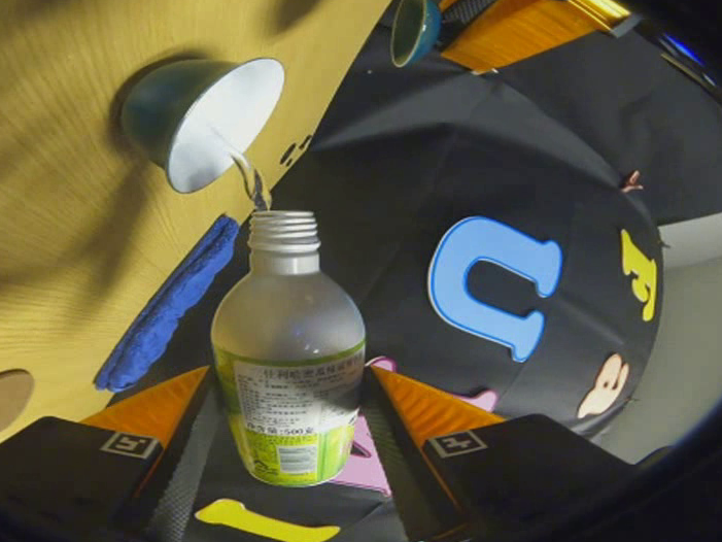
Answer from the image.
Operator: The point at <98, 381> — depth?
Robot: roughly 24.8 cm
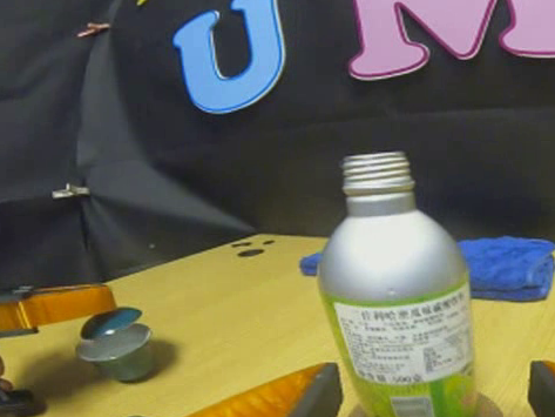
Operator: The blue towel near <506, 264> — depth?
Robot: roughly 31.2 cm
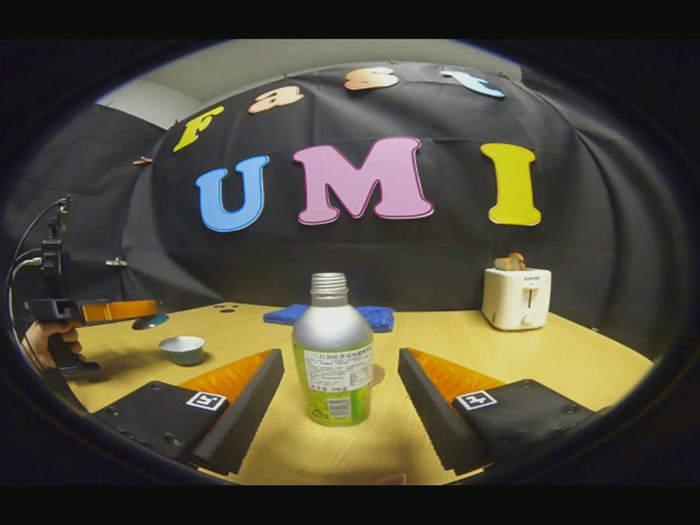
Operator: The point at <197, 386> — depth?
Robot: roughly 7.1 cm
